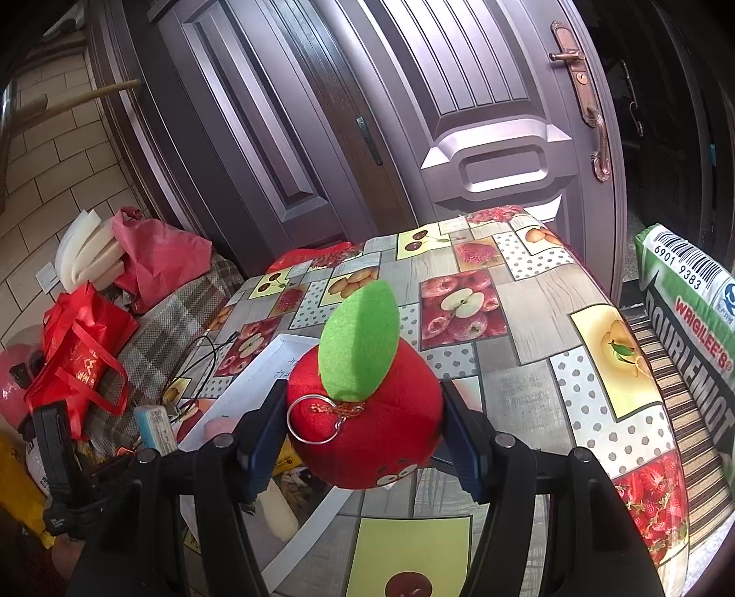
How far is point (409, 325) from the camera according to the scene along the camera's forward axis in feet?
1.363

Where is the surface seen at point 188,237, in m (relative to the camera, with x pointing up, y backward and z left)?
(0.228, -0.734, 0.542)

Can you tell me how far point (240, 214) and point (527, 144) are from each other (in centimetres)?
102.5

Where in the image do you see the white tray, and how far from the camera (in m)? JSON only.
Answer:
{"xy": [257, 381], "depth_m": 0.419}

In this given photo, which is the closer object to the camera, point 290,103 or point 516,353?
point 516,353

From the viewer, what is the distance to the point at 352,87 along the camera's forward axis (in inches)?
21.85

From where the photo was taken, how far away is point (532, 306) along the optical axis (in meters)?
0.340

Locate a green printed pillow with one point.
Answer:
[689, 298]

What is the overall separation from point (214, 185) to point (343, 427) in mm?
1050

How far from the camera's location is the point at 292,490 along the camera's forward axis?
25.4cm

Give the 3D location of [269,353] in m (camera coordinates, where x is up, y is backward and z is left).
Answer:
(-0.069, -0.440, 0.153)

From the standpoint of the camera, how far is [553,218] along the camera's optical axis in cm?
76.1

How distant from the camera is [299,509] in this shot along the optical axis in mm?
239

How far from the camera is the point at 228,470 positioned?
67 mm

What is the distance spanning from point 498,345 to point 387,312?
276 mm

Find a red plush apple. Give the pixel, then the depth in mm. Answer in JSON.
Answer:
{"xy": [367, 422], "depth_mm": 93}

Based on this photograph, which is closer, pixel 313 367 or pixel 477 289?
pixel 313 367

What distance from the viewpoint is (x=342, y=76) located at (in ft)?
1.761

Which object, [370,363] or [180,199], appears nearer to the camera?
[370,363]
